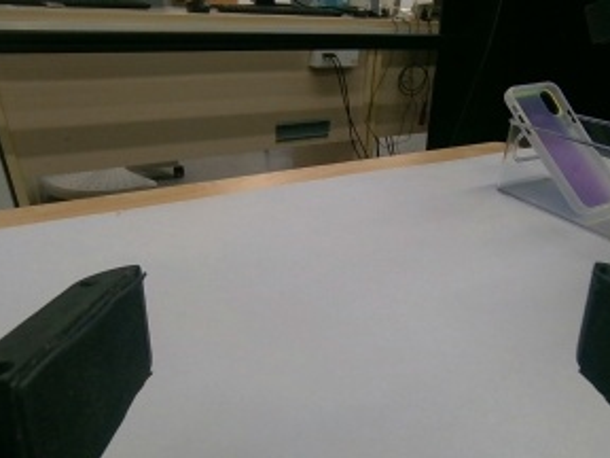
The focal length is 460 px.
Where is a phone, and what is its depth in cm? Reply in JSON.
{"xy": [536, 100], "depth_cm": 46.8}
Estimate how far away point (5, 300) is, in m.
0.276
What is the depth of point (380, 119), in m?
1.730
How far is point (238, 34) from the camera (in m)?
1.052
